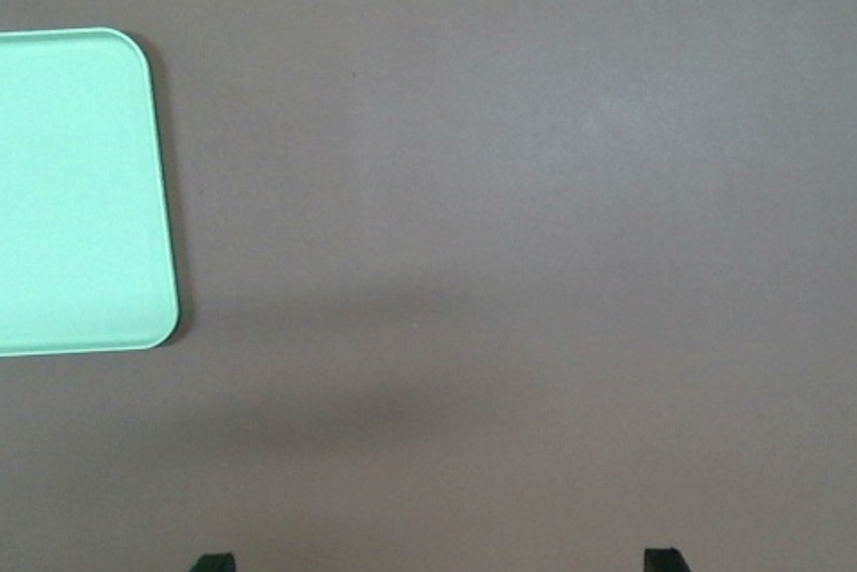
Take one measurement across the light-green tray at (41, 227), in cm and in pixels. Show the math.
Real size ≈ 26.9 cm
Edges: (30, 32), (46, 354)
Apparent size = √((46 − 30)² + (354 − 32)²) = 322 px
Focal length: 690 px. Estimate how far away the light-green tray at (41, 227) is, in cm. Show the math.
Distance = focal length × real size / apparent size = 690 × 26.9 / 322 = 57.6 cm
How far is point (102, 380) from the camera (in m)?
0.61
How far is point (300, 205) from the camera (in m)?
0.58
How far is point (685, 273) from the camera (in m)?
0.59
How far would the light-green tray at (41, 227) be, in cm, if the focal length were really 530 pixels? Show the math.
Distance = focal length × real size / apparent size = 530 × 26.9 / 322 = 44.3 cm
